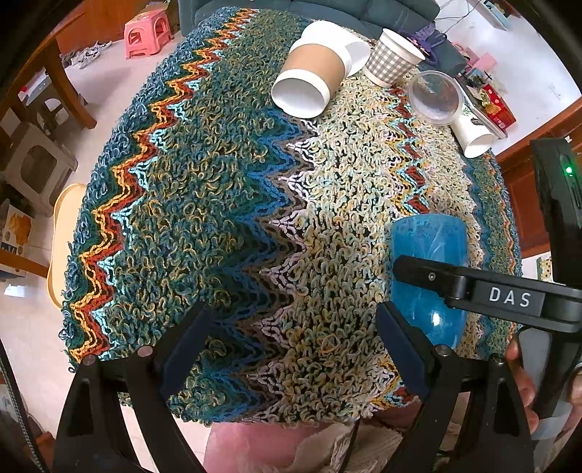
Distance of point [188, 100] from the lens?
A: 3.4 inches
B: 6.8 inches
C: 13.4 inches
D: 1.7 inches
B
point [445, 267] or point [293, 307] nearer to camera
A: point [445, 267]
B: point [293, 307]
A
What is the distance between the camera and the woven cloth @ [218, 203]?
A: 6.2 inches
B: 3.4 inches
A
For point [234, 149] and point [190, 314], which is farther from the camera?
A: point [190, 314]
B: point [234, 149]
B
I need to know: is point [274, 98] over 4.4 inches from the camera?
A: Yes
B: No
A
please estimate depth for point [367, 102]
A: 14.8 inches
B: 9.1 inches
B
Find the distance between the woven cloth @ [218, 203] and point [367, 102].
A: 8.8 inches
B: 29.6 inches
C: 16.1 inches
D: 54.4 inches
A
